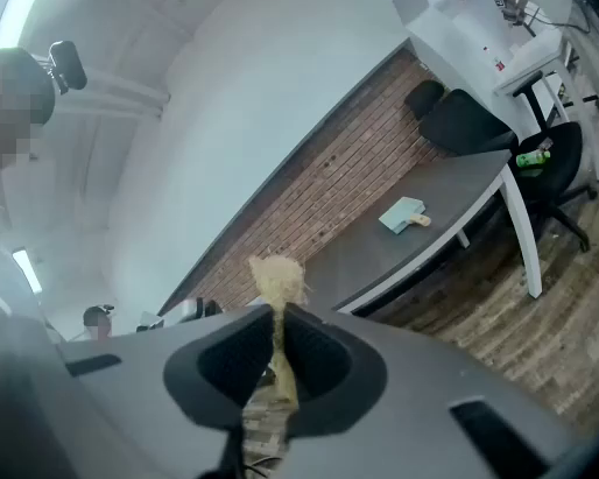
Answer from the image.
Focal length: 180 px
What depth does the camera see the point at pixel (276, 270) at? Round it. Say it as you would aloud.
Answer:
Twelve centimetres.
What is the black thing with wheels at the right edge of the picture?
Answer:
It is a black office chair.
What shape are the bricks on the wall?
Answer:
The bricks are rectangular.
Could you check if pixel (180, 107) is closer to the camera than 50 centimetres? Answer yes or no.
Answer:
No.
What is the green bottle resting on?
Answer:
A black chair's seat
